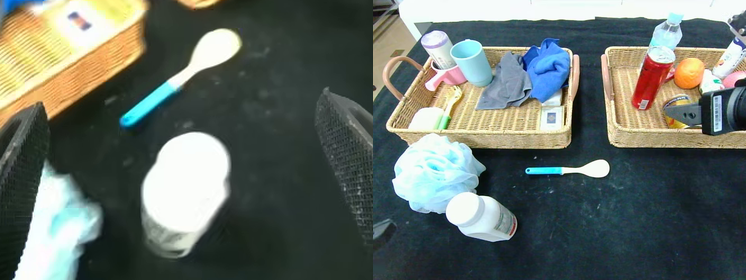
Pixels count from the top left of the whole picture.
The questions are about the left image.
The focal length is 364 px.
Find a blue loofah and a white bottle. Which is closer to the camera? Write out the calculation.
Blue loofah: pixel (42, 246), depth ≈ 25.9 cm
White bottle: pixel (184, 194), depth ≈ 21.6 cm
Compare the depths: 21.6 < 25.9
Closer: white bottle
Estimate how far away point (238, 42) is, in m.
0.459
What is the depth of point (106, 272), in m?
0.318
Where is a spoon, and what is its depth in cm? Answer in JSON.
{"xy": [182, 78], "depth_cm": 42.2}
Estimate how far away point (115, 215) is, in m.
0.344
